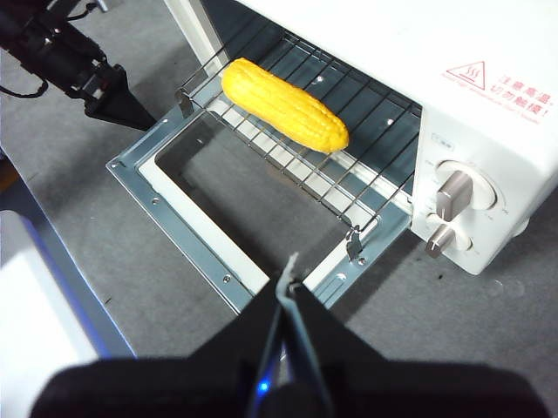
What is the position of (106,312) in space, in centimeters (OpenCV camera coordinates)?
(-19.1, 11.1, 42.1)

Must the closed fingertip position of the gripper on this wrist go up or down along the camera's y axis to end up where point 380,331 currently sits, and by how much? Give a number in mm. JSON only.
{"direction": "down", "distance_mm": 84}

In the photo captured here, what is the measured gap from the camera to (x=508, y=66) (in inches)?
7.66

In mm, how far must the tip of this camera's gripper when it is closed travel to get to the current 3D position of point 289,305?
28

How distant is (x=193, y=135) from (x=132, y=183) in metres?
0.100

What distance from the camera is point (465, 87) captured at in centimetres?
19.6

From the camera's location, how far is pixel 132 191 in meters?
0.433

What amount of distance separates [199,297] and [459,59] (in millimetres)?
316

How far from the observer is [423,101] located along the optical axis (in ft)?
0.665

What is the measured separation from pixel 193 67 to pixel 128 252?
26.9 centimetres

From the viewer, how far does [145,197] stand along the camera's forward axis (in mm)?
428

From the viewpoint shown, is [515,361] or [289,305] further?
[515,361]

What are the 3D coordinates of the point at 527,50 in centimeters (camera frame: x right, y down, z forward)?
(12.0, -7.9, 19.6)

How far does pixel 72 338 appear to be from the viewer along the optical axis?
415 millimetres

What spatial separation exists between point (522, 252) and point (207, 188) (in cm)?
32.4

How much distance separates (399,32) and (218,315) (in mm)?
297

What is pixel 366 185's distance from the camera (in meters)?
0.380

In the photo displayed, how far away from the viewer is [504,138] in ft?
0.596

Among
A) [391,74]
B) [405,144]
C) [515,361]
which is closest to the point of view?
[391,74]

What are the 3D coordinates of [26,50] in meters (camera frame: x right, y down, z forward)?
(-0.251, -0.153, 0.380)

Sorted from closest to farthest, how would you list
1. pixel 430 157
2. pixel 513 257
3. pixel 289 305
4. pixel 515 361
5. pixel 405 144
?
pixel 289 305 → pixel 430 157 → pixel 515 361 → pixel 513 257 → pixel 405 144

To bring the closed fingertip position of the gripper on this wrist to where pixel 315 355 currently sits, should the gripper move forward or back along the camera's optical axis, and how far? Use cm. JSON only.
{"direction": "back", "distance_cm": 5.3}

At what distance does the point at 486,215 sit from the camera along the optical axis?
237mm

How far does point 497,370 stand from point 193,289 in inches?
14.88

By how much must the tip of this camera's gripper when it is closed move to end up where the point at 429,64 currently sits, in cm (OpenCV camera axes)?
(7.5, -10.1, 7.3)

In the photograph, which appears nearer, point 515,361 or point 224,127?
point 515,361

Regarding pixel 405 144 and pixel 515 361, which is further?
pixel 405 144
